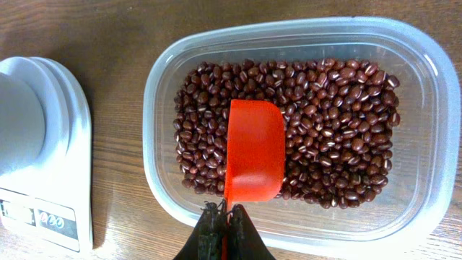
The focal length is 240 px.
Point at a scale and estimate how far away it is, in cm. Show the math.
Pixel: (45, 206)
Endpoints: (46, 58), (46, 240)
Size in pixels = 240 - 58 = 182 px
True size ~ 21.5 cm
Depth = focal length * true size / size in pixels = 240 * 21.5 / 182 = 28.4 cm
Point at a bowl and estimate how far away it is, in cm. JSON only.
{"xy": [300, 227], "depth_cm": 19.2}
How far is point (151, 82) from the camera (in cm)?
14.7
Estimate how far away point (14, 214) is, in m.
0.298
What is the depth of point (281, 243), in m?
0.124
